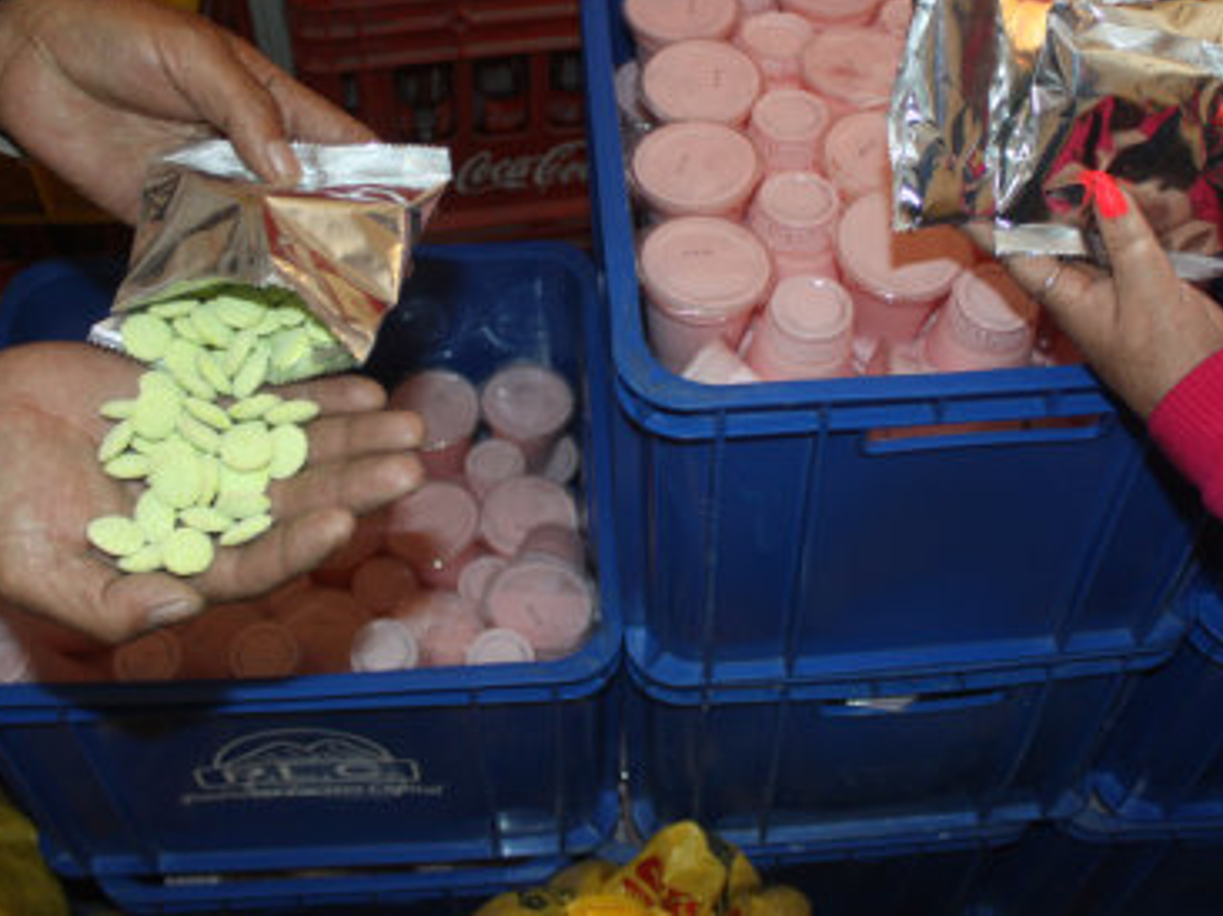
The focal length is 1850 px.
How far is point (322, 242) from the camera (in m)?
0.880
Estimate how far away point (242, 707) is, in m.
0.928
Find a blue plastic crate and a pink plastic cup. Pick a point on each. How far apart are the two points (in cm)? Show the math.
Blue plastic crate: at (880, 452), depth ≈ 83.2 cm
Pink plastic cup: at (700, 285), depth ≈ 90.6 cm
Difference across the image ≈ 11.1 cm
Depth difference = 90.6 - 83.2 = 7.4 cm
Straight-line distance = √(difference across the image² + depth difference²) = √(11.1² + 7.4²) = 13.3 cm
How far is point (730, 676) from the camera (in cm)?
94.3
